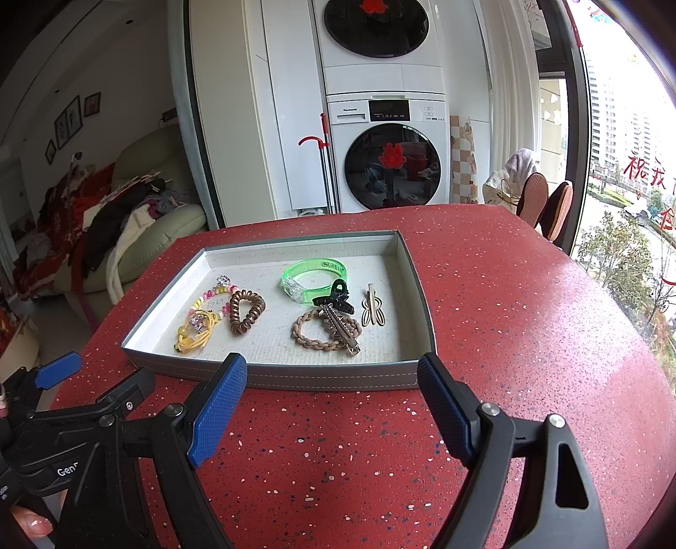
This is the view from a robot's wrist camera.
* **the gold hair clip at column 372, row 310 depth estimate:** 25.0 centimetres
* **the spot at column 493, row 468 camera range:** 4.3 centimetres
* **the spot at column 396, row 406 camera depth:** 17.1 centimetres
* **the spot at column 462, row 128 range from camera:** 105.3 centimetres
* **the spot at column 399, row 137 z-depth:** 107.6 centimetres
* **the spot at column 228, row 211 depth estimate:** 109.2 centimetres
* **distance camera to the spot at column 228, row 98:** 78.2 centimetres
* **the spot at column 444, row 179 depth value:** 118.2 centimetres
